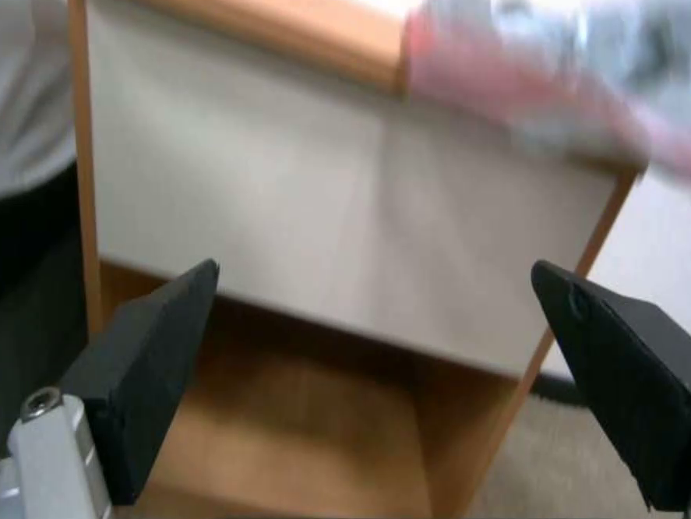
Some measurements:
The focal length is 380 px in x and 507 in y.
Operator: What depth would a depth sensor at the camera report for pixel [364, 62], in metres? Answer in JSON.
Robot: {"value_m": 0.22}
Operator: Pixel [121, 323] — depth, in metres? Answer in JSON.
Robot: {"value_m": 0.09}
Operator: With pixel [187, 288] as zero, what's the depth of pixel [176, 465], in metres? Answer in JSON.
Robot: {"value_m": 0.32}
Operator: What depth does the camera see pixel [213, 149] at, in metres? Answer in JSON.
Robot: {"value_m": 0.25}
